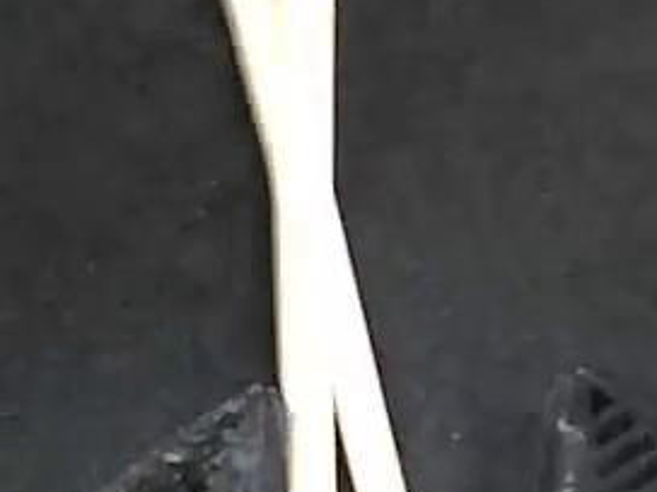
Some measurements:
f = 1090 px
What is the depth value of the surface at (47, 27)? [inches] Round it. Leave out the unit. 5
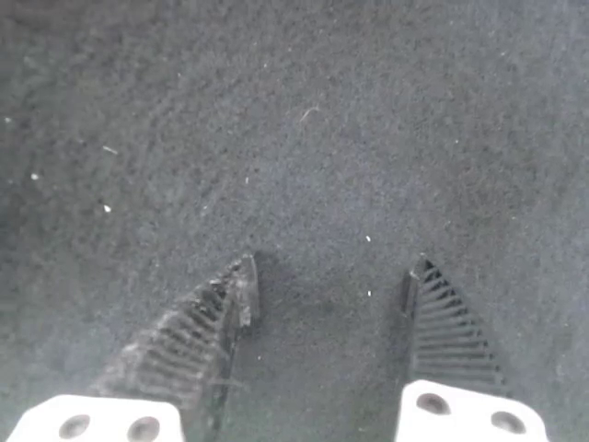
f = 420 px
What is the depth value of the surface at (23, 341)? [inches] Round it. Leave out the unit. 4
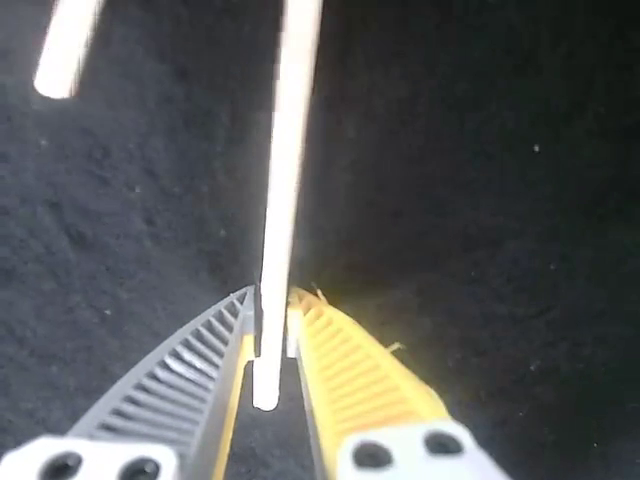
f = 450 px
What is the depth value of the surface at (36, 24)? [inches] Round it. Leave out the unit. 4
